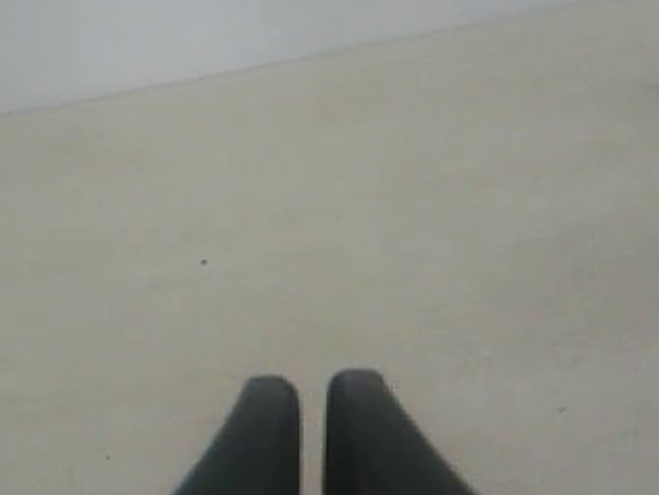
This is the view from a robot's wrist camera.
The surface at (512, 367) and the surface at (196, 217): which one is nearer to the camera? Pretty sure it's the surface at (512, 367).
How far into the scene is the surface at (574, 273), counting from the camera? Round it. Roughly 45 cm from the viewpoint.
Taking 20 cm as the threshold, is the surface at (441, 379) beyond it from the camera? Yes
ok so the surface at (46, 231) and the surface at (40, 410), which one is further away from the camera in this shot The surface at (46, 231) is the farther one.
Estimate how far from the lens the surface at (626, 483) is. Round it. Its depth is about 35 cm.
